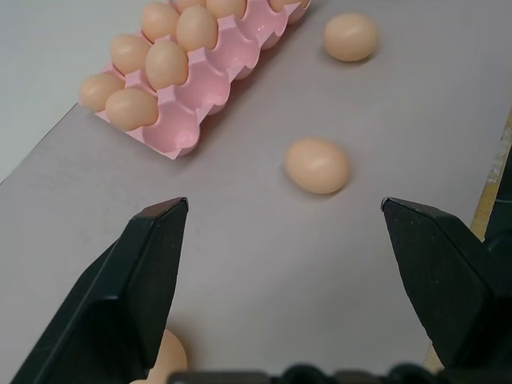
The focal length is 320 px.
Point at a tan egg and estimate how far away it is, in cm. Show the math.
Pixel: (130, 108)
Edges: (106, 115), (156, 102)
Apparent size = sqrt((156 - 106)^2 + (115 - 102)^2) = 52 px
True size: about 4.3 cm
Depth = focal length * true size / apparent size = 320 * 4.3 / 52 = 26.5 cm
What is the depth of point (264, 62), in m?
0.31
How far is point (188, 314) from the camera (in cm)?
21.9
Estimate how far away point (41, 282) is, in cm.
25.6
